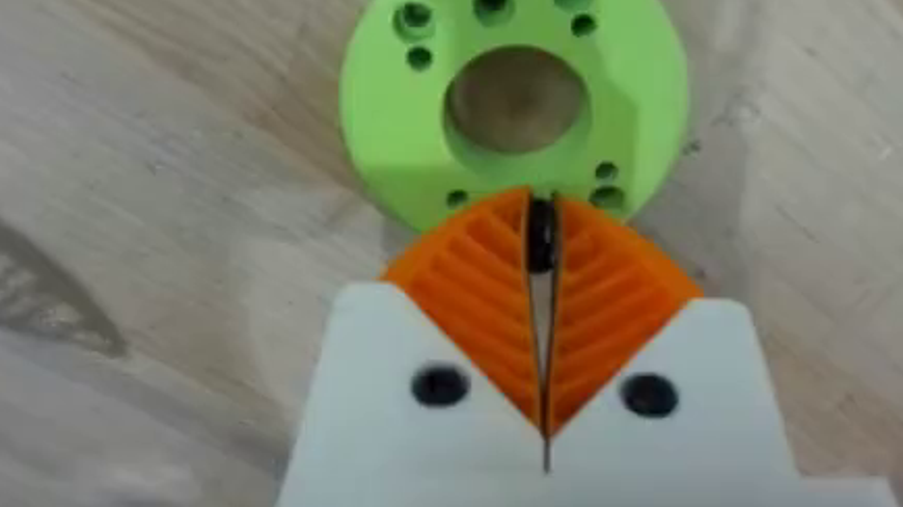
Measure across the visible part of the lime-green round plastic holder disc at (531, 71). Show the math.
Actual span ≈ 8.4 cm
Edge pixels: (341, 84), (685, 62)
Apparent span = sqrt((685 - 341)^2 + (84 - 62)^2) = 345 px
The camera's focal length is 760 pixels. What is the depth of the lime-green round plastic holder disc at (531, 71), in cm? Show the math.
Depth = focal length * actual span / apparent span = 760 * 8.4 / 345 = 18.5 cm
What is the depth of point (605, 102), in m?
0.189
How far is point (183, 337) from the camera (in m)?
0.241
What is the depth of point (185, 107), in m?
0.203
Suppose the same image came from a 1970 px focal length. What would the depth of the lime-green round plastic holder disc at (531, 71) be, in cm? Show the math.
Depth = focal length * actual span / apparent span = 1970 * 8.4 / 345 = 48.0 cm
